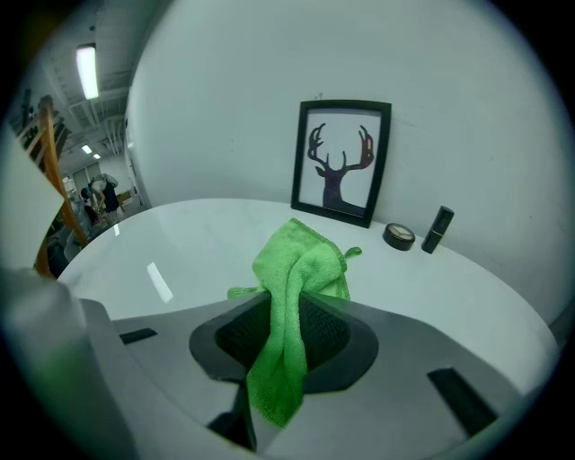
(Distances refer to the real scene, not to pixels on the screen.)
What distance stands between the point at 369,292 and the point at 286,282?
0.333 feet

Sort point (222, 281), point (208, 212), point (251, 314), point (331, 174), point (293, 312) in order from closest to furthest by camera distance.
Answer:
point (251, 314)
point (293, 312)
point (222, 281)
point (331, 174)
point (208, 212)

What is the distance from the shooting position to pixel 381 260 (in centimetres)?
17.3

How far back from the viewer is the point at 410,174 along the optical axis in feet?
0.616

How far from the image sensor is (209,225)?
253mm

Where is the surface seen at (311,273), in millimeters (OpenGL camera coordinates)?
(21, -42, -118)

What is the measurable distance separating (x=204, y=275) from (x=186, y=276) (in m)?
0.028

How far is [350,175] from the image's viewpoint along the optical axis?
22.8 centimetres

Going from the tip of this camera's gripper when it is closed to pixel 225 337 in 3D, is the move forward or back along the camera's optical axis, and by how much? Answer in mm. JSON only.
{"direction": "back", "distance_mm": 55}

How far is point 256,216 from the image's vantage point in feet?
0.932

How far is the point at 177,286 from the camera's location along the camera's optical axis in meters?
0.137

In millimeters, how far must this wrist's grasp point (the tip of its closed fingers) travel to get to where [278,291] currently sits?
3

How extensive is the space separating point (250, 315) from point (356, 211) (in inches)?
9.49

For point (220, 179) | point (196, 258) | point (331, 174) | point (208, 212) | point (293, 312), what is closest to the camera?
point (293, 312)

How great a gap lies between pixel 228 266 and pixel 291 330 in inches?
4.53

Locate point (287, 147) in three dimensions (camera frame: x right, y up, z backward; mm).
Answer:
(-1, 179, -282)

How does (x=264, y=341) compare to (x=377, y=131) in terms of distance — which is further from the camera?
(x=377, y=131)

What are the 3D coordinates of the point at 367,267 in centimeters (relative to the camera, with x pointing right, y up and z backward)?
(10.6, -5.5, -16.4)

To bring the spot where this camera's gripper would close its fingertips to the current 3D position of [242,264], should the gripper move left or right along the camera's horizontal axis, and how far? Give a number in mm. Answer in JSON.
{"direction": "left", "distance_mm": 55}

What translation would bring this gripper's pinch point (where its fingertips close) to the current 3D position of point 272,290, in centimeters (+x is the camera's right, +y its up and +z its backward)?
(-0.6, -0.1, -0.2)

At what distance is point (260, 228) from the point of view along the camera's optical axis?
0.799 ft

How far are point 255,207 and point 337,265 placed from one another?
253 millimetres

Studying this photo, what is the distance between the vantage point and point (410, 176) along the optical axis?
0.189 metres

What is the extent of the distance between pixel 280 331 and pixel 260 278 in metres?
0.049

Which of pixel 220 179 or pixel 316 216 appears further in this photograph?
pixel 220 179

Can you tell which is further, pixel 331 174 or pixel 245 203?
pixel 245 203

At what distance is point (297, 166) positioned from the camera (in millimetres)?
271
